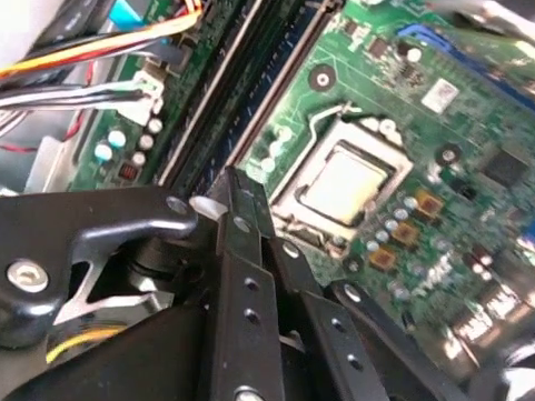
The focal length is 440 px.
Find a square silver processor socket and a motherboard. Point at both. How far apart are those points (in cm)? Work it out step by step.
Square silver processor socket: pixel (346, 172), depth ~ 21.2 cm
Motherboard: pixel (396, 124), depth ~ 20.7 cm
Difference across the image ~ 3.1 cm
Depth difference = 21.2 - 20.7 = 0.5 cm
Total distance = sqrt(difference across the image**2 + depth difference**2) = sqrt(3.1**2 + 0.5**2) = 3.1 cm
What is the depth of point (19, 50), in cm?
20.5
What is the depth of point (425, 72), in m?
0.194
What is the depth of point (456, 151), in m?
0.213
